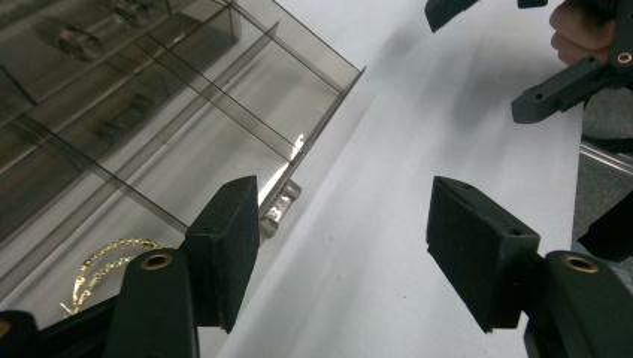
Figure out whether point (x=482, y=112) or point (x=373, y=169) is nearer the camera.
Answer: That's point (x=373, y=169).
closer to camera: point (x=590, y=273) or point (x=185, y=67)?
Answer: Point (x=590, y=273) is in front.
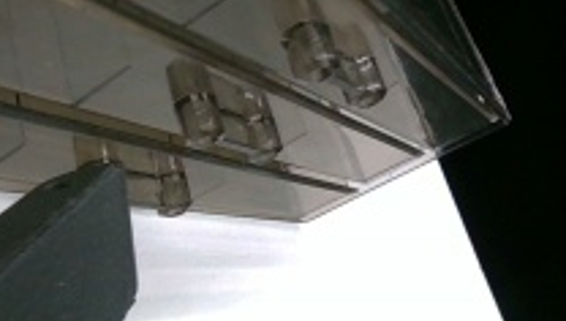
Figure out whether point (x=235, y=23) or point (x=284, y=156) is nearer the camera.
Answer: That's point (x=235, y=23).
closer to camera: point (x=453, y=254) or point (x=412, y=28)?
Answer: Point (x=412, y=28) is in front.
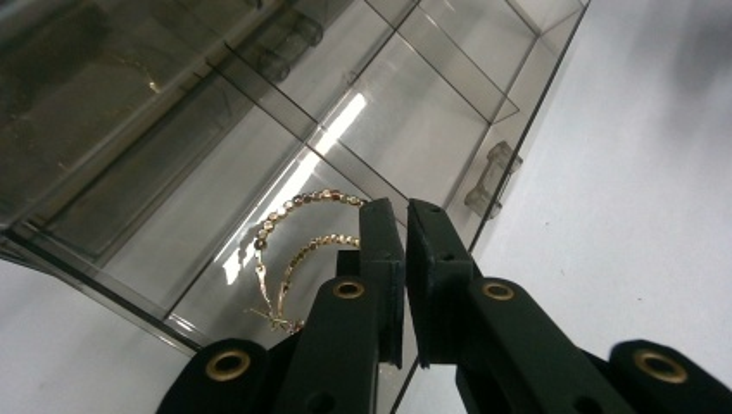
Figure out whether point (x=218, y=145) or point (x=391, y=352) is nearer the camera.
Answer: That's point (x=391, y=352).
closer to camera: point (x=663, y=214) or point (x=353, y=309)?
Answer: Point (x=353, y=309) is in front.
